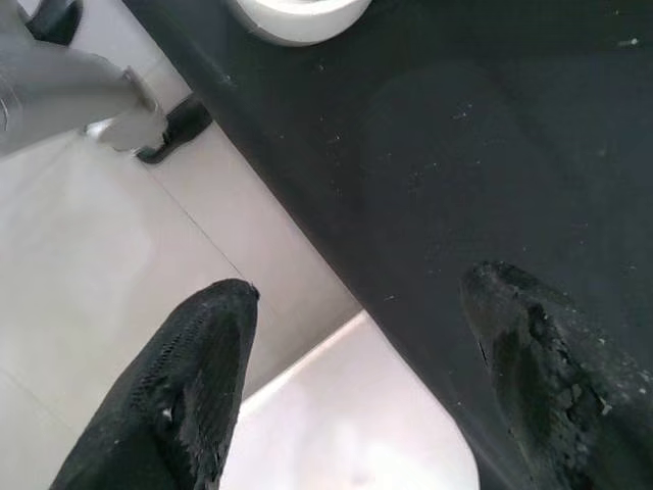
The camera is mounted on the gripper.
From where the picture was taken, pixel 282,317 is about 87.0 centimeters away.
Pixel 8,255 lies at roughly 83.0 centimeters from the camera.
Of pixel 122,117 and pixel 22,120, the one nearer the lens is pixel 22,120.
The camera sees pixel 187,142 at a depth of 80.9 centimeters.
